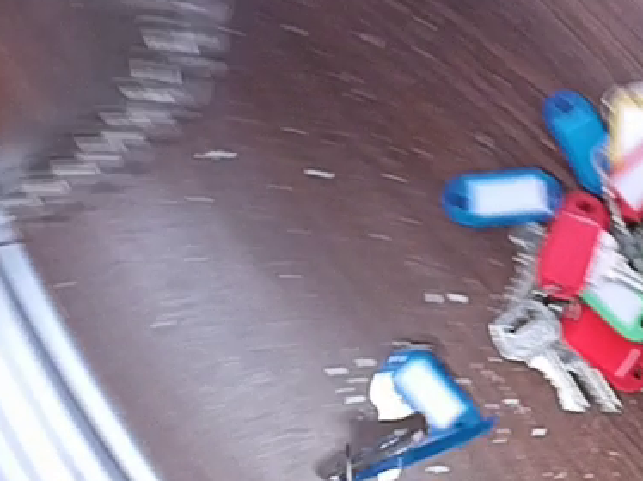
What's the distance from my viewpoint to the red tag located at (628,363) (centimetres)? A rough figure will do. around 22 centimetres
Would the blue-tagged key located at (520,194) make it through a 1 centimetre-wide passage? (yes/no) no
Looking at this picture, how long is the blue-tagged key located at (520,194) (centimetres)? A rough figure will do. around 5 centimetres
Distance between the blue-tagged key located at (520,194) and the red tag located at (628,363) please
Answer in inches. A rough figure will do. around 3 inches
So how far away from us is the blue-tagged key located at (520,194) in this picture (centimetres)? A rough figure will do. around 24 centimetres
